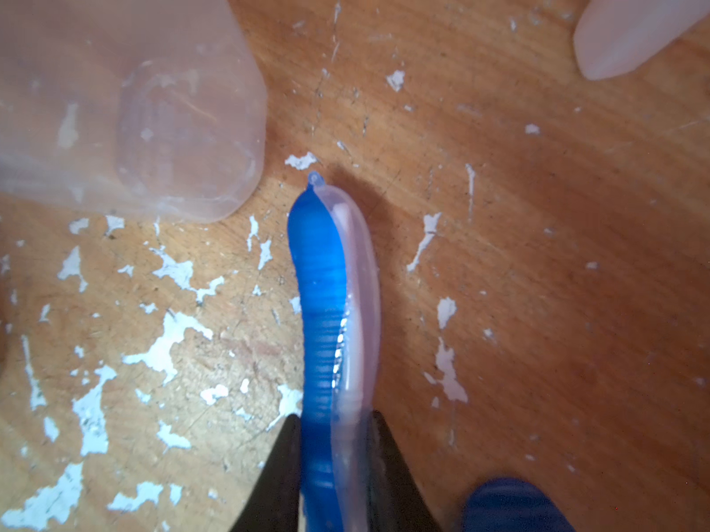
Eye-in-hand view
Q: distance from camera to pixel 218,341? [m] Round it.
A: Around 0.11 meters.
Q: Work out how far pixel 339,284 is from the desk located at 563,276. [m] Round it.
A: I'd say 0.08 meters.
Q: How far from the camera would you say the blue toothbrush located at 317,295 is? [m] Round it.
A: Close to 0.08 meters.
Q: Depth estimate for the desk located at 563,276, please. [m] Round it.
A: It's 0.11 meters away.
Q: i need the depth for pixel 681,381
[m] Round it.
A: Pixel 681,381 sits about 0.10 meters away.
